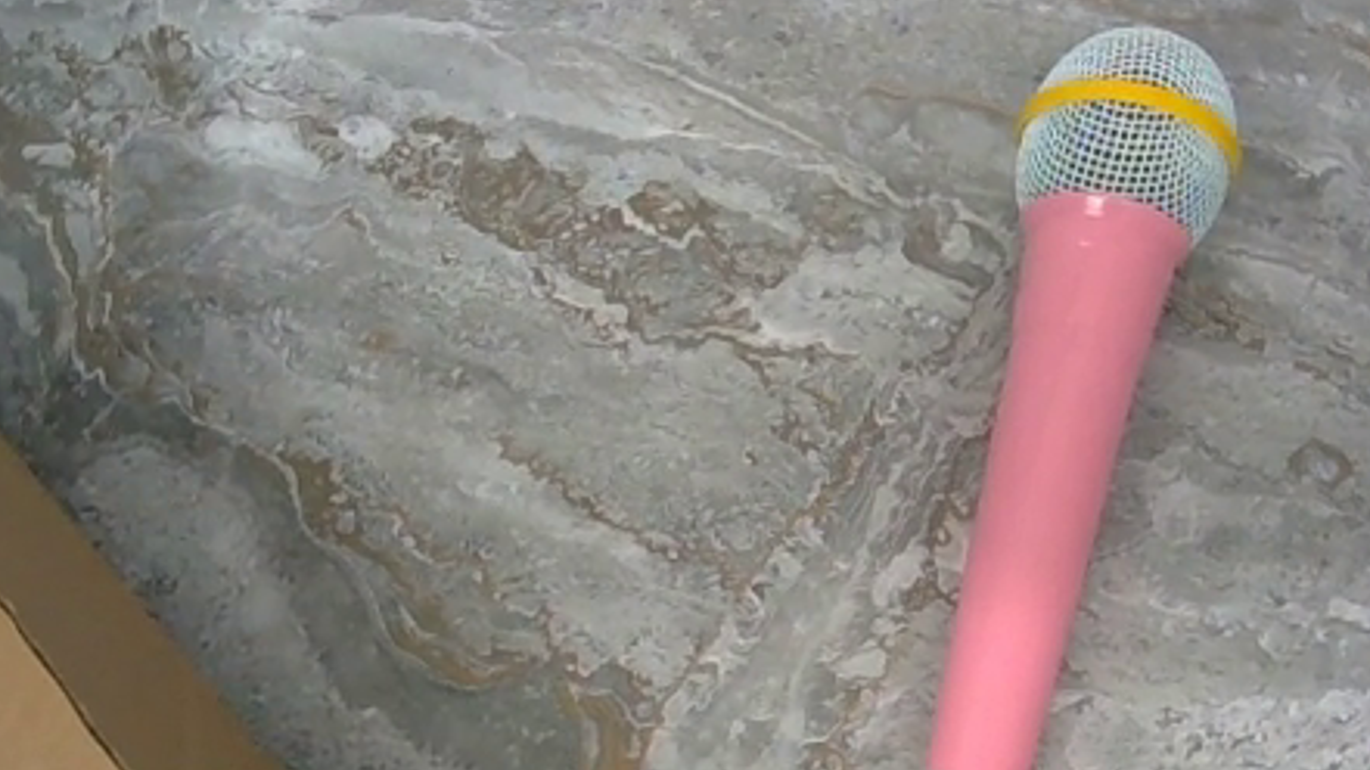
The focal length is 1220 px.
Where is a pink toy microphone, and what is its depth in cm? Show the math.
Pixel: (1129, 159)
Opposite edges: (938, 704), (1167, 34)
Span in pixels = √((1167 - 938)² + (704 - 34)²) = 708 px
Physical span ≈ 15.8 cm
Distance = focal length × physical span / span in pixels = 1220 × 15.8 / 708 = 27.2 cm
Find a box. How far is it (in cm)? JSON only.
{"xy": [100, 749], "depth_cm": 22.4}
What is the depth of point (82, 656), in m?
0.24
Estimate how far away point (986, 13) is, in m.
0.34
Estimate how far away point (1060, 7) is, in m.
0.34
